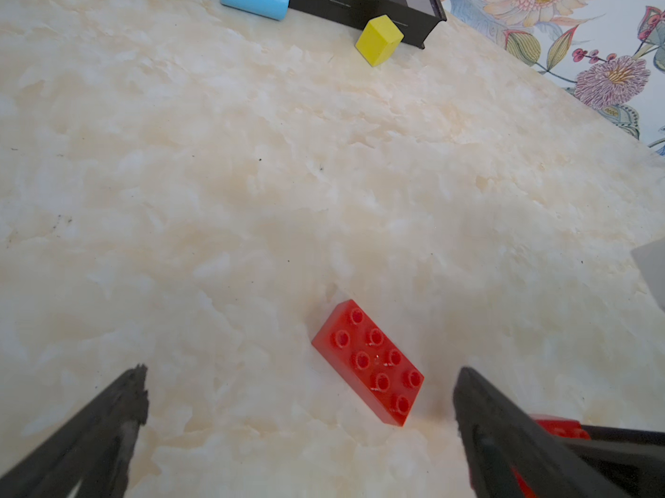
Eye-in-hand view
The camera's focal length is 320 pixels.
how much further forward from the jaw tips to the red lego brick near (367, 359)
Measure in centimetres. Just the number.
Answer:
6.3
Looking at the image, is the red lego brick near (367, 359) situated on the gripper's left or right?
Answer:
right
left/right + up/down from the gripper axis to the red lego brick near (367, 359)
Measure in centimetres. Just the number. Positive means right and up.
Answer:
(3.7, -6.6)
